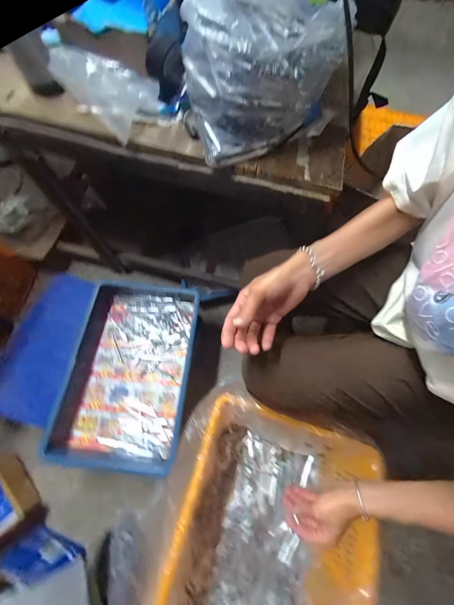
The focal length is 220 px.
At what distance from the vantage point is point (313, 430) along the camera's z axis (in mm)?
459

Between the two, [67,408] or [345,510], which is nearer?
[345,510]

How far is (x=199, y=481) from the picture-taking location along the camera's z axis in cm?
41.8

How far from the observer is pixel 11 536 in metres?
0.511

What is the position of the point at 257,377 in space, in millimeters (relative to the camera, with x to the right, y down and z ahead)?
(48, 118, 350)

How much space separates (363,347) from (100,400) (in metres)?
0.613

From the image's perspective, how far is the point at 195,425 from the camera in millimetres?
469

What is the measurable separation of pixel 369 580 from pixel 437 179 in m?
0.613

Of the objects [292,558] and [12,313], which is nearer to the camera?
[292,558]

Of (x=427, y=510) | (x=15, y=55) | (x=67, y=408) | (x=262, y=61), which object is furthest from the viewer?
(x=67, y=408)

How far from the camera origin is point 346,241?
314 millimetres

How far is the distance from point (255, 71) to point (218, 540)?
34.20 inches

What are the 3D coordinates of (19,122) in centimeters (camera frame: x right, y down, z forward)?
(-32.4, -28.3, 35.1)

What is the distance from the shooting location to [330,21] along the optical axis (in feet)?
0.844

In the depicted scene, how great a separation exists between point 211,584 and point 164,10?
107.0 cm

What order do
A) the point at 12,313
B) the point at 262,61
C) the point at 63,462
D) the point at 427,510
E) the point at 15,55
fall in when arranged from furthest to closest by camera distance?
the point at 12,313, the point at 63,462, the point at 15,55, the point at 427,510, the point at 262,61

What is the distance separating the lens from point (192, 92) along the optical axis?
311 millimetres

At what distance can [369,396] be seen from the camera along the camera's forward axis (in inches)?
12.69

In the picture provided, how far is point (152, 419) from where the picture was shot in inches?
21.80

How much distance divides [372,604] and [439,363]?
1.344 feet

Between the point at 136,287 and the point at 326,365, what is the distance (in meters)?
0.498

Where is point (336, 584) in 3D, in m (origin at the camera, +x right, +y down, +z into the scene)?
(0.201, 0.517, 0.410)
